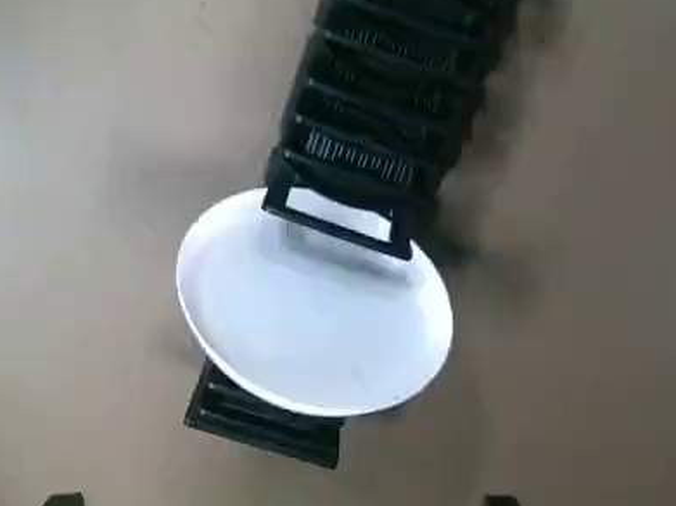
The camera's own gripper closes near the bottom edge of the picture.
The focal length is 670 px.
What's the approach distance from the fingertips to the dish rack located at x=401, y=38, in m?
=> 0.302
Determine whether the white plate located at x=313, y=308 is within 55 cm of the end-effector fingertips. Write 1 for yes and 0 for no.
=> 1
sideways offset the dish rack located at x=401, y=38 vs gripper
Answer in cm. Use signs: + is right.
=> 5.7
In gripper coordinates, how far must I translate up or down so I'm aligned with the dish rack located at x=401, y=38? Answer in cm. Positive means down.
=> -17.0
